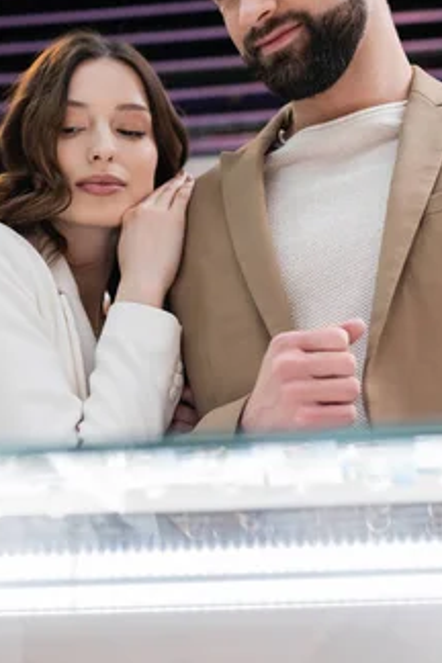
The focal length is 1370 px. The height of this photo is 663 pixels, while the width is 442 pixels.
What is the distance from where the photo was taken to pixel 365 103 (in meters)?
2.04

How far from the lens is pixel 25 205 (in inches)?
77.1

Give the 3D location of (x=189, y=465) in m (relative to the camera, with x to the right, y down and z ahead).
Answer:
(-0.02, 0.08, 0.84)

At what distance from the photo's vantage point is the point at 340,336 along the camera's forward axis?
134 centimetres

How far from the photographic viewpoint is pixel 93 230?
205 cm

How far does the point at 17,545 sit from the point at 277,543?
158 millimetres

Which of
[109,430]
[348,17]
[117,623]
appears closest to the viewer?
[117,623]

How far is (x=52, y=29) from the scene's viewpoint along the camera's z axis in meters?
6.53

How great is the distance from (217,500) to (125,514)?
0.18 feet

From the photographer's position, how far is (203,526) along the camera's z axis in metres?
0.84

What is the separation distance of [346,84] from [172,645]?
1.37m

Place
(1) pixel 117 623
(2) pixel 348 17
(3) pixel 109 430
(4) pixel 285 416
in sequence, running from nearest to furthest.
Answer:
(1) pixel 117 623, (4) pixel 285 416, (3) pixel 109 430, (2) pixel 348 17

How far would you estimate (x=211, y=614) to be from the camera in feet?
2.65

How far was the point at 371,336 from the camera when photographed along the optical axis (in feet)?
5.69

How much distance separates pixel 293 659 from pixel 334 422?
62 cm

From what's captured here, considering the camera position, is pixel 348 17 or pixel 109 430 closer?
pixel 109 430

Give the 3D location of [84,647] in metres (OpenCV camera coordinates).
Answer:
(-0.08, 0.18, 0.80)

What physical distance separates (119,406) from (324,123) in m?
0.61

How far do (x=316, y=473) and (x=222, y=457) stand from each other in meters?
0.06

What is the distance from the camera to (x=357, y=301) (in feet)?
5.96

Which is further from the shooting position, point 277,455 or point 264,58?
point 264,58

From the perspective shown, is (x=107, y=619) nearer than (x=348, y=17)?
Yes

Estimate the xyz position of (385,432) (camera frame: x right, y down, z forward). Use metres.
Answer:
(0.10, 0.06, 0.81)
